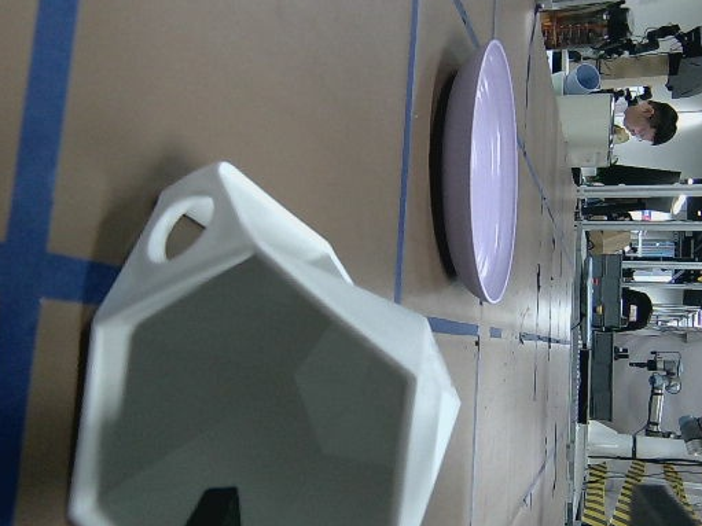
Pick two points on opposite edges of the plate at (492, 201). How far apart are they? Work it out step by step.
Real size ≈ 17.1 cm
Edge pixels: (480, 50), (480, 298)
Size in pixels = 298 − 50 = 248 px
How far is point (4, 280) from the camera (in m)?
0.124
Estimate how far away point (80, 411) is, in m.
0.143
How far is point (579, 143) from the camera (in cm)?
158.0
